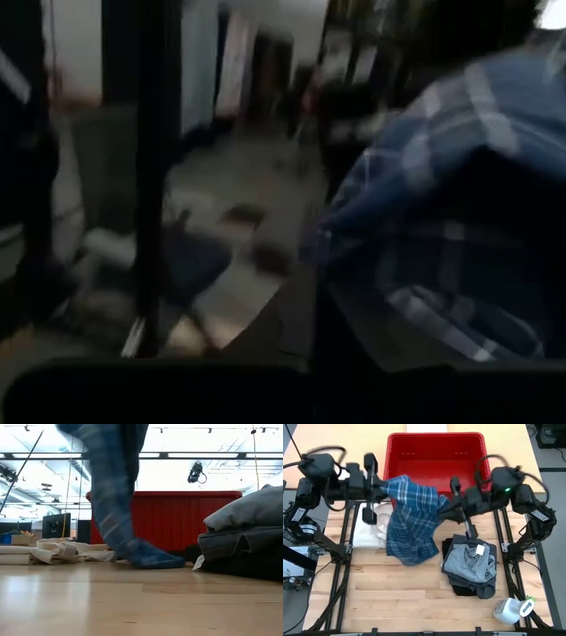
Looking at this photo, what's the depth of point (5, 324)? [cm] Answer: ~188.8 centimetres
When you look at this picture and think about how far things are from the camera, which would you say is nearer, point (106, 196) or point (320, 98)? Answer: point (320, 98)
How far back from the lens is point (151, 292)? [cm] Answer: ~70.8 centimetres
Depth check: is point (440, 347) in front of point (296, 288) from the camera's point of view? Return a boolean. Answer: true
